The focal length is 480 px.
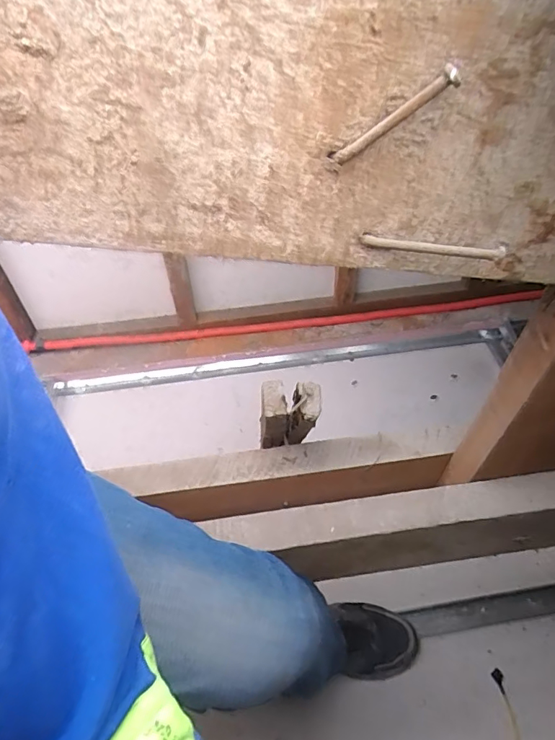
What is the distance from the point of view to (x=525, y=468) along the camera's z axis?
53.0 centimetres

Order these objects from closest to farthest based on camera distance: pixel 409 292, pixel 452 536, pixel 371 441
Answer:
pixel 452 536 < pixel 371 441 < pixel 409 292

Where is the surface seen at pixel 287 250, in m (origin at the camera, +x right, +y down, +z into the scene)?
(0.006, -0.066, 0.266)

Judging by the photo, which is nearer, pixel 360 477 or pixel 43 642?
pixel 43 642

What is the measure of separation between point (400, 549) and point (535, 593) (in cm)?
55.9

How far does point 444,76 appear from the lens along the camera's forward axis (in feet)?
0.66

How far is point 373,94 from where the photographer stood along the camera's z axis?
0.695 ft

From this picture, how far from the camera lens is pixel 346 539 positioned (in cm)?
49.5

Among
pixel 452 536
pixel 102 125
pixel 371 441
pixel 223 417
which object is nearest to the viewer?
pixel 102 125

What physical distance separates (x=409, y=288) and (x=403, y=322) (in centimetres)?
10.0

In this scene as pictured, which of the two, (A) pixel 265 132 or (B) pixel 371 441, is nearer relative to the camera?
(A) pixel 265 132

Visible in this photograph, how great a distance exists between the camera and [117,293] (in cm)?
129.0

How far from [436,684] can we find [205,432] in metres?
0.68

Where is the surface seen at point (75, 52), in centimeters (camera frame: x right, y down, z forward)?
(-7.9, -12.4, 18.8)

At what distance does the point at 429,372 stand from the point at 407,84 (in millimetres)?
1129

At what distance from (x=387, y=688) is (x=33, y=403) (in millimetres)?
887

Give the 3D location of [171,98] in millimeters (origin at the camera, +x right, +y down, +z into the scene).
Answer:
(-45, -114, 204)

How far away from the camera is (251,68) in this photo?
0.651ft

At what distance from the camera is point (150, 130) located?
0.21 meters

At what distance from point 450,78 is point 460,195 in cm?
7.0

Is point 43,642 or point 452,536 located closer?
point 43,642

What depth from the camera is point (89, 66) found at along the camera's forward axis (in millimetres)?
192

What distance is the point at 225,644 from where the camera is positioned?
1.148ft
